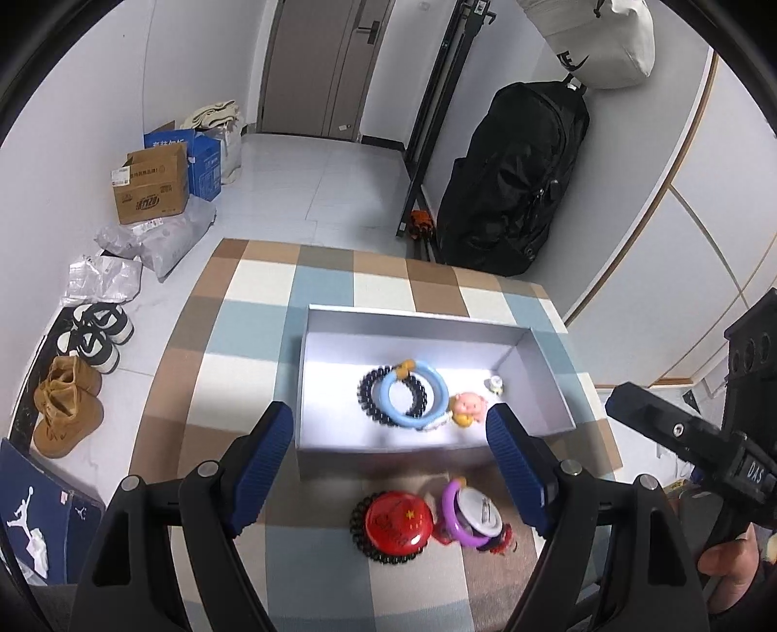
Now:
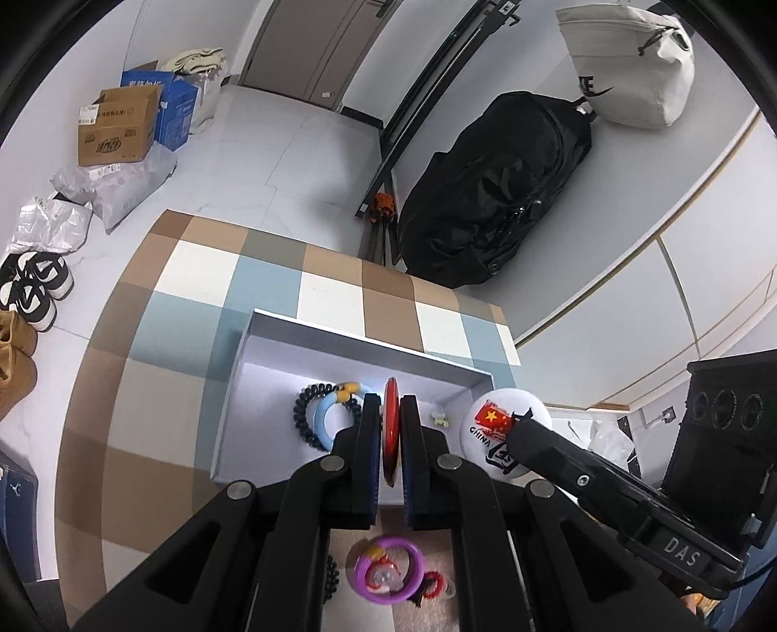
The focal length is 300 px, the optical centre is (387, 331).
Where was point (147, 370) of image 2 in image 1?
[223, 360]
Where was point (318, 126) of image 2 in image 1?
[343, 159]
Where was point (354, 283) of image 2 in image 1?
[401, 277]
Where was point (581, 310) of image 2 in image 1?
[618, 277]
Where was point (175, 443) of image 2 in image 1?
[252, 420]
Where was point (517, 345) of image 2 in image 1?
[566, 323]
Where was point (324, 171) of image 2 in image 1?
[358, 199]
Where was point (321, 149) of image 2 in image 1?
[350, 179]
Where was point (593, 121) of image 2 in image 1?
[585, 94]
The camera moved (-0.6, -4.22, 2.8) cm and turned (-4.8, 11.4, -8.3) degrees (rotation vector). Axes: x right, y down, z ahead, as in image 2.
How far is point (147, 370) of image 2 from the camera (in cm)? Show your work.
Same point in image 1: (223, 360)
Lens distortion: too large to triangulate
Depth by eye: about 15.6 cm
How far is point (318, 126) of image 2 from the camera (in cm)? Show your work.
Same point in image 1: (343, 159)
Lens distortion: too large to triangulate
Depth by eye: about 154.8 cm
